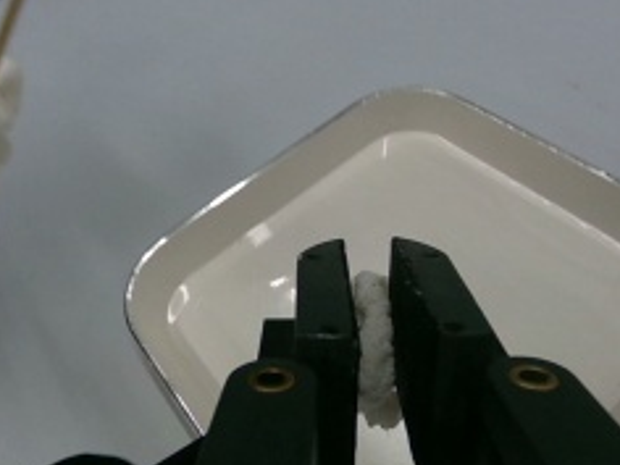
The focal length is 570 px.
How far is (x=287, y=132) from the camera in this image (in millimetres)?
264

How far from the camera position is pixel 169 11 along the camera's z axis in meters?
0.365

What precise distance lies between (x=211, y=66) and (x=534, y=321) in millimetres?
219

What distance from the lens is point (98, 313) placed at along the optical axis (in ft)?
0.722

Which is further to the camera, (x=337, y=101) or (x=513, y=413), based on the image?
(x=337, y=101)

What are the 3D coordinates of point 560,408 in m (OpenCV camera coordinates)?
(0.028, 0.019, 0.062)

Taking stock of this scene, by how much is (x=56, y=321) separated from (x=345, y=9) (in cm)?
22.1

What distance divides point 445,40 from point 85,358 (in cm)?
21.7

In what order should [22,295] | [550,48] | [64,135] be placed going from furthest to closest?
[64,135], [550,48], [22,295]

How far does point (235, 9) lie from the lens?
34.8 centimetres

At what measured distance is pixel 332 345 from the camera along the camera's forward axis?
0.248 feet

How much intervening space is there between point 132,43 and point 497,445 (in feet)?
1.124

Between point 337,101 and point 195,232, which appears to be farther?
point 337,101

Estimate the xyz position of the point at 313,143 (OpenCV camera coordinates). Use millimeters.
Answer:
(2, -36, 230)

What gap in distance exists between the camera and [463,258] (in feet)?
0.643

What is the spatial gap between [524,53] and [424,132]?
0.225ft

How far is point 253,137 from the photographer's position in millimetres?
266

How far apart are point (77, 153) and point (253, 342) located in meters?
0.157

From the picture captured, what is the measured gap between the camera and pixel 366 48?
292 millimetres

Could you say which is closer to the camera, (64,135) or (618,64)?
(618,64)

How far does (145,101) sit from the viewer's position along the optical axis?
306 mm

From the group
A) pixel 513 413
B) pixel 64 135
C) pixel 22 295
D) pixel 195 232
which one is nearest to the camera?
pixel 513 413

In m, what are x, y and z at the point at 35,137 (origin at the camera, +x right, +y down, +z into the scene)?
(-0.146, -0.050, 0.307)
